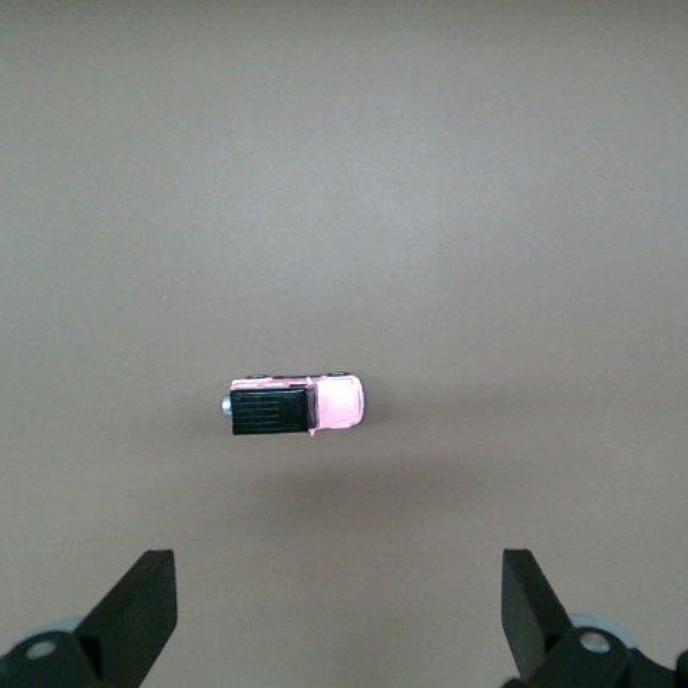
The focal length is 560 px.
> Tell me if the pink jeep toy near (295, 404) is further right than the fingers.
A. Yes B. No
B
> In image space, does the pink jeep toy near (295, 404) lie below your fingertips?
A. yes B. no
B
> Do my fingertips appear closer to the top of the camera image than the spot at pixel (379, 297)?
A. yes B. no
B
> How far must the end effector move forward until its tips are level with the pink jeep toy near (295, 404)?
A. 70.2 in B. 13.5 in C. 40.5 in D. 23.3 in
B
